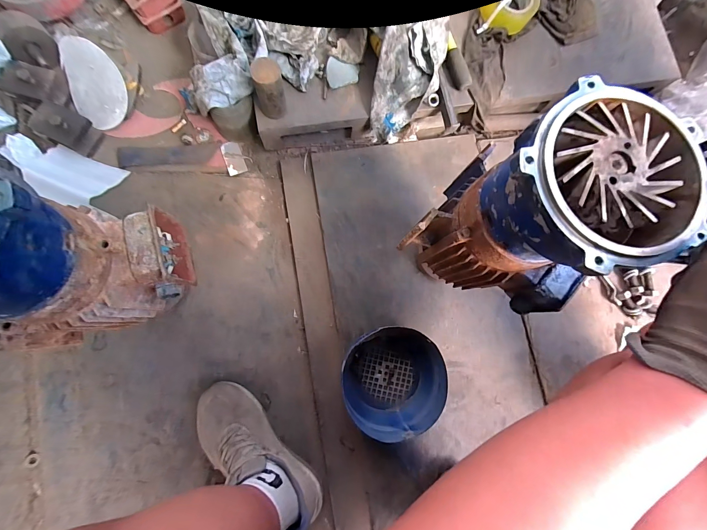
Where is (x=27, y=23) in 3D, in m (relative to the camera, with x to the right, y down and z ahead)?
(-0.676, -0.501, 0.652)

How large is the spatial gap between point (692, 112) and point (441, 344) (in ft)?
2.918

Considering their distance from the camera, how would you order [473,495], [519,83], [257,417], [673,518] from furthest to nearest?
[519,83] → [257,417] → [673,518] → [473,495]

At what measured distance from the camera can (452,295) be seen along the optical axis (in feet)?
2.248

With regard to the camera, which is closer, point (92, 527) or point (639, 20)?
point (92, 527)

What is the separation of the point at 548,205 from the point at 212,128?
0.715m

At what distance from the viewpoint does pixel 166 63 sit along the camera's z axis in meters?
0.741

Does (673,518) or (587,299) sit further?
(587,299)

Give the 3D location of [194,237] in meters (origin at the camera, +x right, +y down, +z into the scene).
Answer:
(-0.338, -0.058, 0.668)

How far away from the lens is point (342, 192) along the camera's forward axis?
71.0cm

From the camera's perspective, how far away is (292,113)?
0.647m

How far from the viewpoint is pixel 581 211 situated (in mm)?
278

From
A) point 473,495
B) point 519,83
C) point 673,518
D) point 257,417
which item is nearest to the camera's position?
point 473,495

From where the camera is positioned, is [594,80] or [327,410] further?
[327,410]

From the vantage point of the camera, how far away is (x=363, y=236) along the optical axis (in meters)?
0.697

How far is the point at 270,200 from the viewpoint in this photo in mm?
706

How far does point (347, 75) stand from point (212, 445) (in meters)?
0.760

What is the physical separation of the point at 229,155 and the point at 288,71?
22.0cm

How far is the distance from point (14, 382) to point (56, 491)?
22.4cm

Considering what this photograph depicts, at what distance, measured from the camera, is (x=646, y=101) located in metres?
0.280

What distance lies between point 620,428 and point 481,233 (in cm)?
22.8

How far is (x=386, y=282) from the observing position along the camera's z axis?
683 millimetres

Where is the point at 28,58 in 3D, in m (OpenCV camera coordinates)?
(-0.675, -0.430, 0.652)
